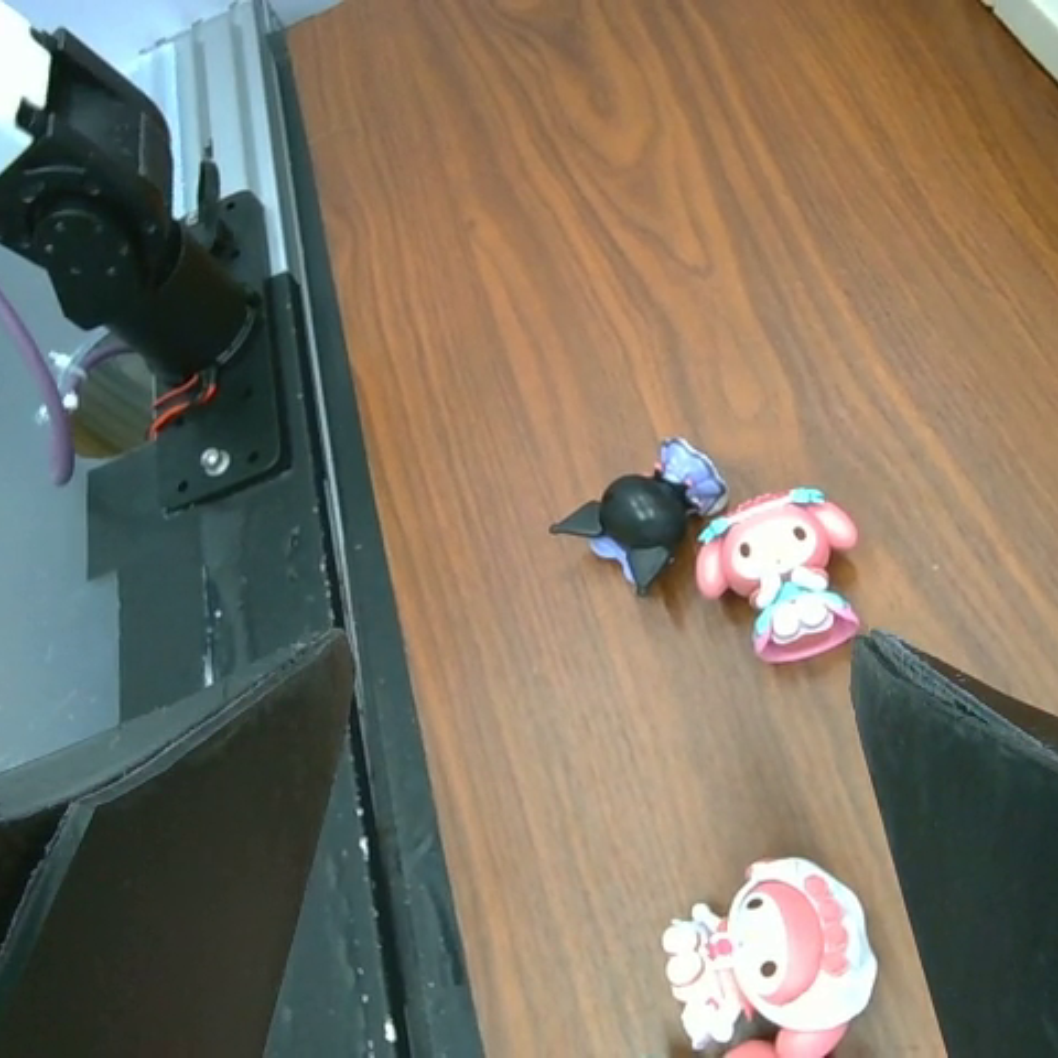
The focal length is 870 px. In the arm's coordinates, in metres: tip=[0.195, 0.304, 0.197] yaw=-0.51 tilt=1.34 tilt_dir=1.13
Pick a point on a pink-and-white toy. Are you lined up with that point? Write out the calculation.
Pink-and-white toy: at (790, 964)
Going straight down, the gripper lands at: (738, 807)
Offset right in the image ~ 0.017 m
Offset up in the image ~ -0.051 m
Image right, in the arm's axes = (cos(yaw), sin(yaw)) = (cos(-0.51), sin(-0.51)) = (0.873, -0.488)
Image up, in the arm's axes = (-sin(yaw), cos(yaw)) = (0.488, 0.873)
Move = offset right * image right + offset up * image up = 0.017 * (0.873, -0.488) + (-0.051) * (0.488, 0.873) = (-0.010, -0.053) m
Target = tip + move = (0.195, 0.304) + (-0.010, -0.053) = (0.185, 0.251) m
Length of the move = sqrt((-0.010)**2 + (-0.053)**2) = 0.054 m
Lined up (within 0.02 m)? 0.054 >= 0.02, so no
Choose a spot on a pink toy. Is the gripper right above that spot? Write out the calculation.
Pink toy: at (765, 552)
Going straight down, the gripper lands at: (738, 807)
Offset right in the image ~ 0.020 m
Offset up in the image ~ 0.079 m
Image right, in the arm's axes = (cos(yaw), sin(yaw)) = (cos(-0.51), sin(-0.51)) = (0.873, -0.488)
Image up, in the arm's axes = (-sin(yaw), cos(yaw)) = (0.488, 0.873)
Move = offset right * image right + offset up * image up = 0.020 * (0.873, -0.488) + 0.079 * (0.488, 0.873) = (0.056, 0.059) m
Target = tip + move = (0.195, 0.304) + (0.056, 0.059) = (0.251, 0.363) m
Length of the move = sqrt(0.056**2 + 0.059**2) = 0.081 m
Lined up (within 0.02 m)? 0.081 >= 0.02, so no
